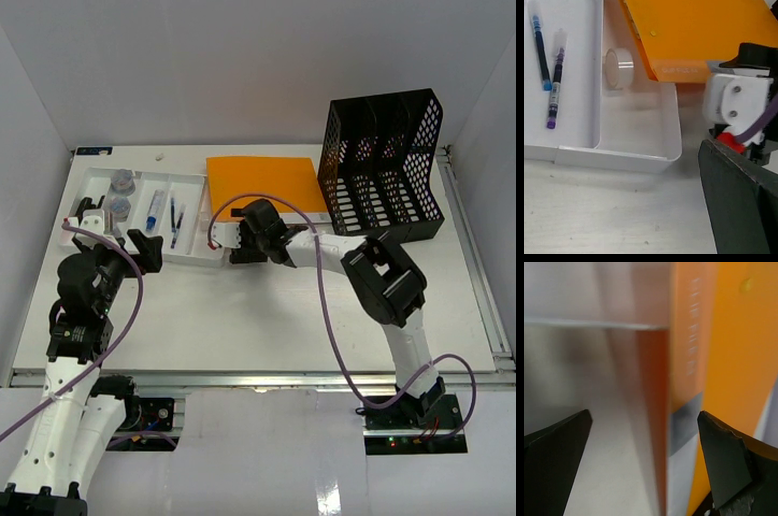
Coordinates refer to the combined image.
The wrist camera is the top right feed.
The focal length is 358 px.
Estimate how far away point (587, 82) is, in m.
0.449
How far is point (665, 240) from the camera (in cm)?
37.8
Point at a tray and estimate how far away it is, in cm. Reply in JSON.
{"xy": [629, 155], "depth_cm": 37.0}
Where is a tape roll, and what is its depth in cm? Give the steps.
Pixel: (619, 66)
Opposite edges: (619, 48), (619, 89)
Size in pixels = 89 − 48 = 41 px
Physical size ≈ 4.9 cm
Depth = focal length × physical size ÷ size in pixels = 358 × 4.9 ÷ 41 = 42.8 cm
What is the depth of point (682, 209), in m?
0.400
